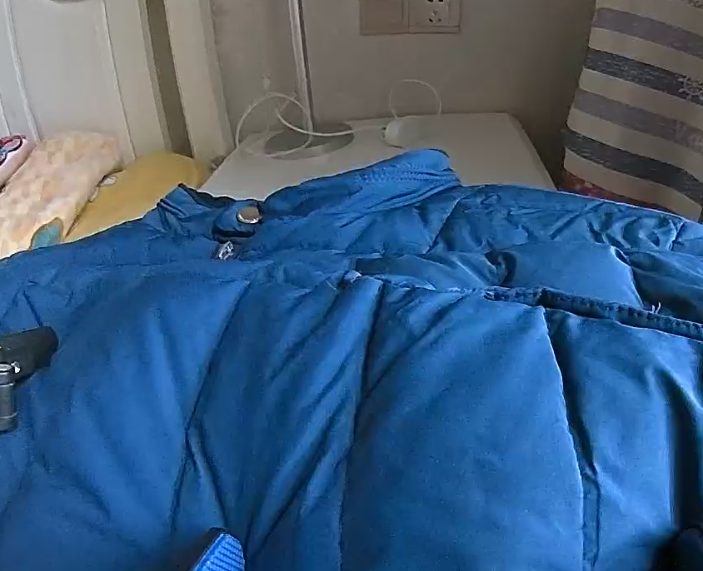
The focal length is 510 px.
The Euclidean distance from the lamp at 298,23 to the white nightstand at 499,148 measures thirty-nine centimetres.
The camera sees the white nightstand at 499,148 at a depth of seventy-three centimetres.
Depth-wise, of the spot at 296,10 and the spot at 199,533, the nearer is the spot at 199,533.
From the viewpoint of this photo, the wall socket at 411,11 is seventy-nine centimetres away.
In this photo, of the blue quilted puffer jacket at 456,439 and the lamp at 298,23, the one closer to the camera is the blue quilted puffer jacket.
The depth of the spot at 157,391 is fourteen centimetres.
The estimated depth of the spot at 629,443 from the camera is nine centimetres.
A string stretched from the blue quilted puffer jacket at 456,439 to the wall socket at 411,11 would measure eighty-six centimetres.
